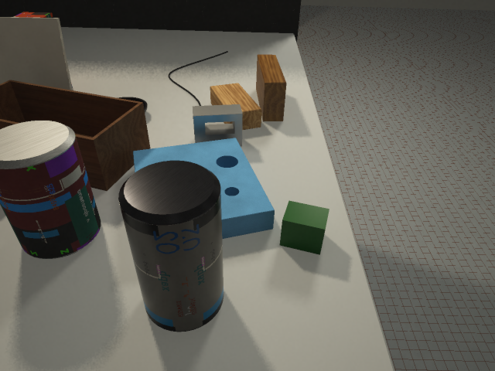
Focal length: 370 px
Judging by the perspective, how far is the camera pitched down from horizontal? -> 37°
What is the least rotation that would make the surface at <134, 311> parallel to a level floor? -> 0°
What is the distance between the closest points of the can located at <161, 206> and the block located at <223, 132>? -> 210 millimetres
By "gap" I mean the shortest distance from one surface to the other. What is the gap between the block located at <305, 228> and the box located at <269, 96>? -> 235 millimetres
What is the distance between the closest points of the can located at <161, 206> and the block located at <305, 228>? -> 73 millimetres
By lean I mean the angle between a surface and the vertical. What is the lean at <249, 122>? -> 0°
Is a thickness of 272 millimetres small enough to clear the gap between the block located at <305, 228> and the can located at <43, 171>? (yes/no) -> no
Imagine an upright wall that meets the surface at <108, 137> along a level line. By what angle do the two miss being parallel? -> 0°
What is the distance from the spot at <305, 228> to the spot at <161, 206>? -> 162 millimetres
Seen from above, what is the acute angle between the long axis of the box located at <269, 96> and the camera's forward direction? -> 5°
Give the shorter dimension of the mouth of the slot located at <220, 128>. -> 18 millimetres
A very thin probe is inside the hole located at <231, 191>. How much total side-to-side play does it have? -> 16 millimetres
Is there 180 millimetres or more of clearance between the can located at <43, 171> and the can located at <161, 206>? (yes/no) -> no
